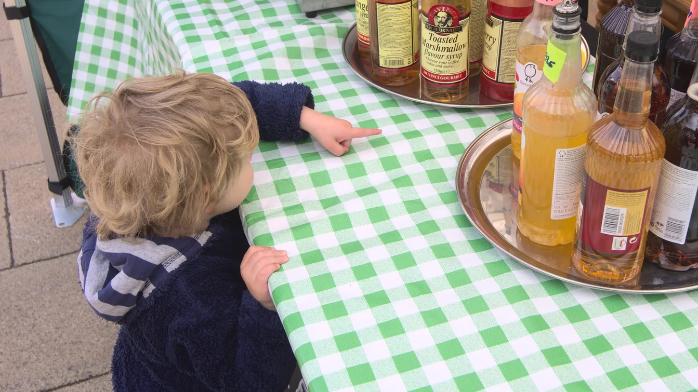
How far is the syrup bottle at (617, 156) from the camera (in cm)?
68.9
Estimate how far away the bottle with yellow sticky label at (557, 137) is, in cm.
74.6
